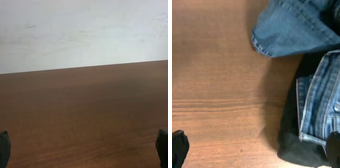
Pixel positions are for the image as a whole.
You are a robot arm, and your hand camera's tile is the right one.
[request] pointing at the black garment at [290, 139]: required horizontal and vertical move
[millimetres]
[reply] 61 mm to the right, 137 mm down
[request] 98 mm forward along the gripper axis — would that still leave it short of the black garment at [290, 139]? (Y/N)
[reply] Y
